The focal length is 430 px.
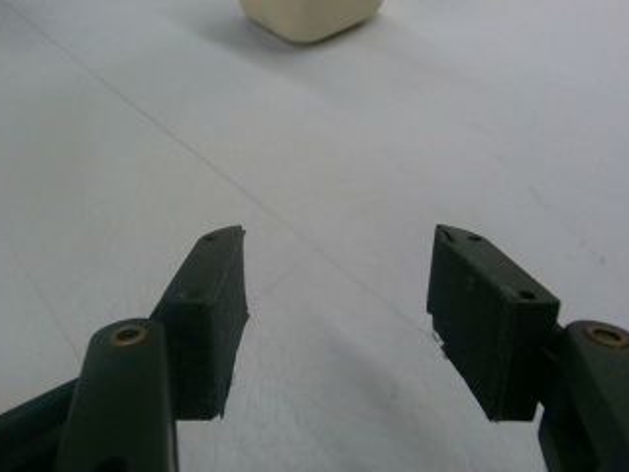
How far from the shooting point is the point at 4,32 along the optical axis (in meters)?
0.312

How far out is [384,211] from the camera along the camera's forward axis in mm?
184

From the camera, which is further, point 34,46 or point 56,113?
point 34,46

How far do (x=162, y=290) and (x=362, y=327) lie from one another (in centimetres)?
7.8

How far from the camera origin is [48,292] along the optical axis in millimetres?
165

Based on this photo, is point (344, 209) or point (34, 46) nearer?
point (344, 209)

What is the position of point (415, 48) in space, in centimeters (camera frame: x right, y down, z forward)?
(6.3, -11.6, 26.6)

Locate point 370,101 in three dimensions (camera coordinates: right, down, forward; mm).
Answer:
(30, -73, 233)

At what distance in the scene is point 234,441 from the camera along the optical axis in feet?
0.424

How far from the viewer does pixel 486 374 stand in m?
0.079

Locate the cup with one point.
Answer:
(309, 18)

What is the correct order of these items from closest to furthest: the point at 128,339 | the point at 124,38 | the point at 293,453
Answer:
the point at 128,339 < the point at 293,453 < the point at 124,38

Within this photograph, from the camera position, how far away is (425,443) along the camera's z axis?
5.02 inches

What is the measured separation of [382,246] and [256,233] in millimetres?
52

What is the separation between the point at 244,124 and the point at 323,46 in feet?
0.292

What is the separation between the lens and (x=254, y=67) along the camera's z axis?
26.1 cm

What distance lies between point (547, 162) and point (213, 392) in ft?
0.610

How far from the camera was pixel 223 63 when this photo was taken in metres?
0.266
